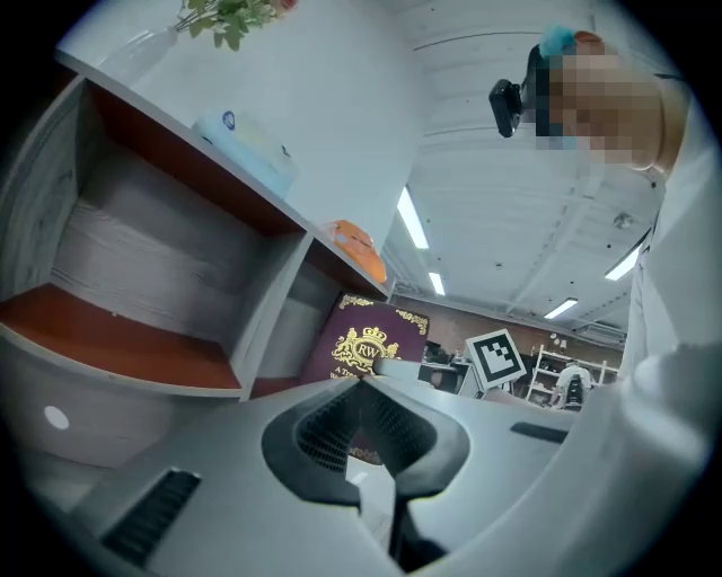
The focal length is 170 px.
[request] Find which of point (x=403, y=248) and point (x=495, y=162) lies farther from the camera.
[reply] point (x=403, y=248)
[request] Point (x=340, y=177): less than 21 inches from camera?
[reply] yes
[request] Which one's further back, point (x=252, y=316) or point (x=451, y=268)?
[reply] point (x=451, y=268)
